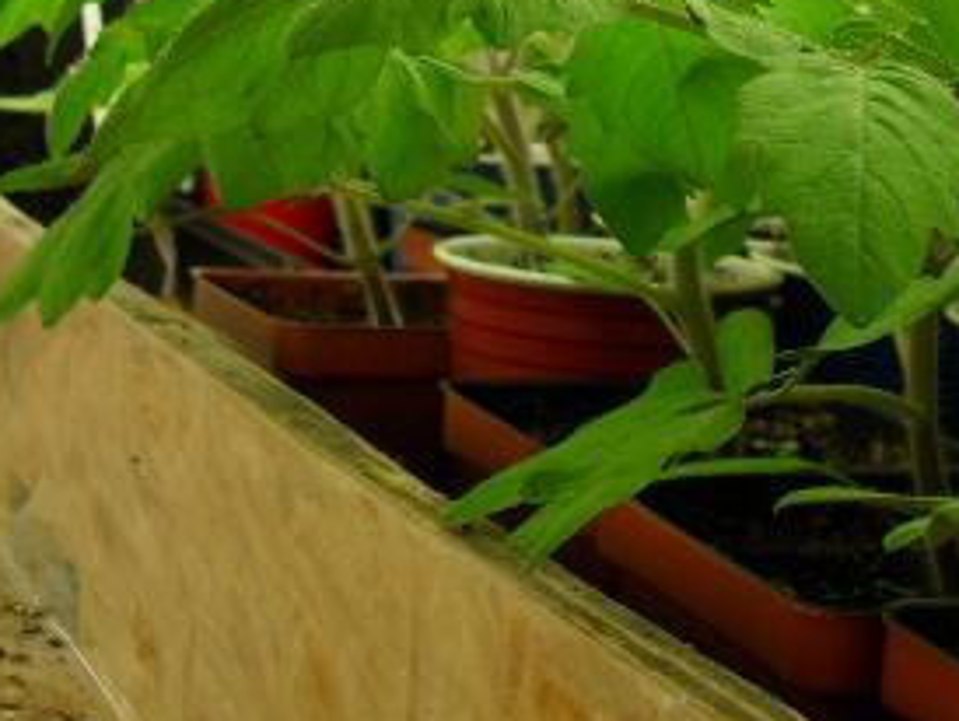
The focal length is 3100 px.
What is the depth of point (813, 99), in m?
0.373
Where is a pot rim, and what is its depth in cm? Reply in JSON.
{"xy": [526, 278], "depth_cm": 70.8}
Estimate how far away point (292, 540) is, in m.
0.516
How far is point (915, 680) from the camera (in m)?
0.472
